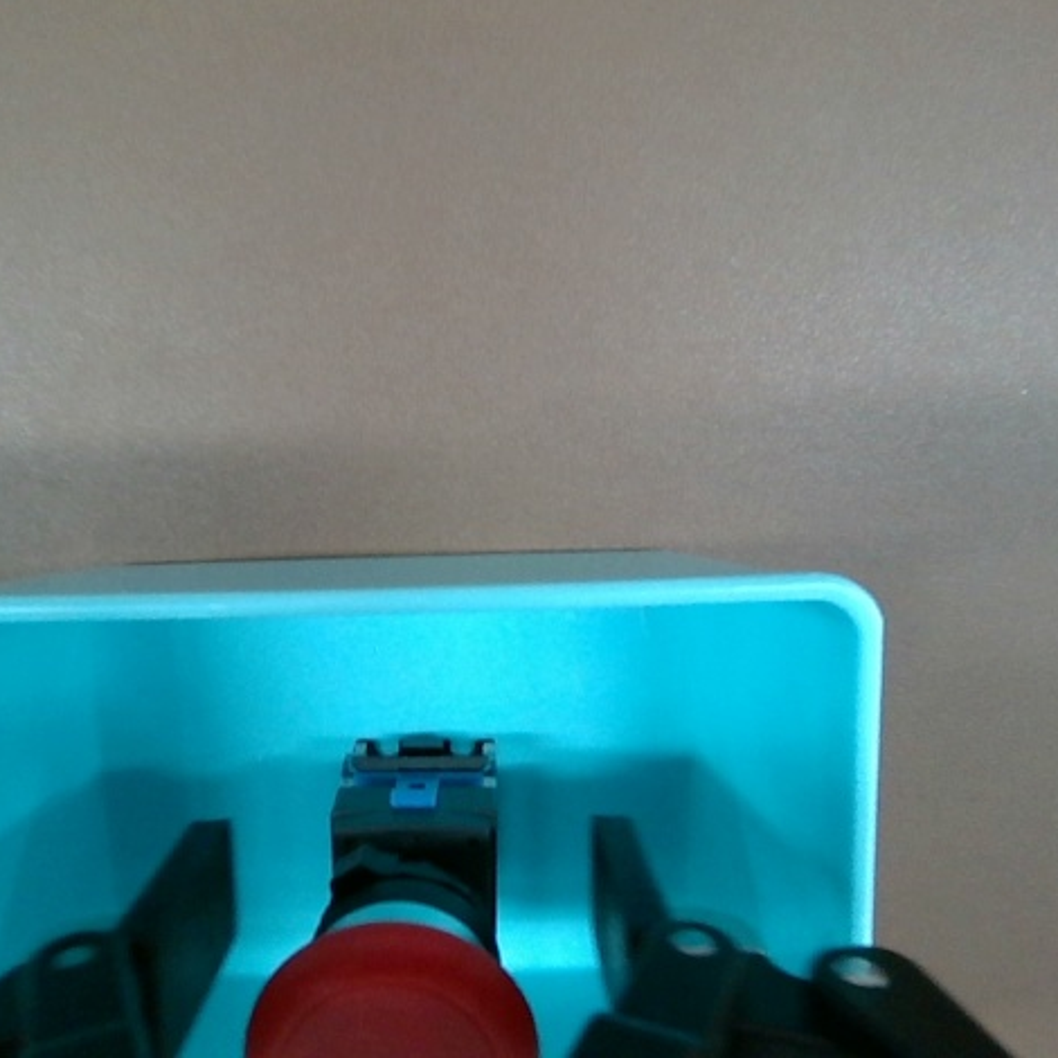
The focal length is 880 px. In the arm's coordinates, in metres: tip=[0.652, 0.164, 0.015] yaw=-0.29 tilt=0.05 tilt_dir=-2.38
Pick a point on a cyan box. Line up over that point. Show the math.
Cyan box: pixel (12, 721)
Spot straight below the gripper: (422, 804)
Gap right in the image: about -0.071 m
Gap up in the image: about 0.030 m
Image right, in the arm's axes = (cos(yaw), sin(yaw)) = (cos(-0.29), sin(-0.29)) = (0.958, -0.286)
Image up, in the arm's axes = (-sin(yaw), cos(yaw)) = (0.286, 0.958)
Move = gap right * image right + gap up * image up = -0.071 * (0.958, -0.286) + 0.030 * (0.286, 0.958) = (-0.059, 0.049) m
Target = tip + move = (0.652, 0.164) + (-0.059, 0.049) = (0.593, 0.213) m
Length of the move = sqrt((-0.059)^2 + 0.049^2) = 0.077 m
Already lined up (within 0.02 m)? 0.077 >= 0.02, so no
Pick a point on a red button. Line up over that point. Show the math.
Red button: pixel (397, 1002)
Spot straight below the gripper: (422, 804)
Gap right in the image: about 0.004 m
Gap up in the image: about 0.012 m (as if seen from straight overhead; perspective puts the point's pixel below the landing spot)
Image right, in the arm's axes = (cos(yaw), sin(yaw)) = (cos(-0.29), sin(-0.29)) = (0.958, -0.286)
Image up, in the arm's axes = (-sin(yaw), cos(yaw)) = (0.286, 0.958)
Move = gap right * image right + gap up * image up = 0.004 * (0.958, -0.286) + 0.012 * (0.286, 0.958) = (0.007, 0.010) m
Target = tip + move = (0.652, 0.164) + (0.007, 0.010) = (0.659, 0.174) m
Length of the move = sqrt(0.007^2 + 0.010^2) = 0.012 m
Already lined up (within 0.02 m)? 0.012 < 0.02, so yes
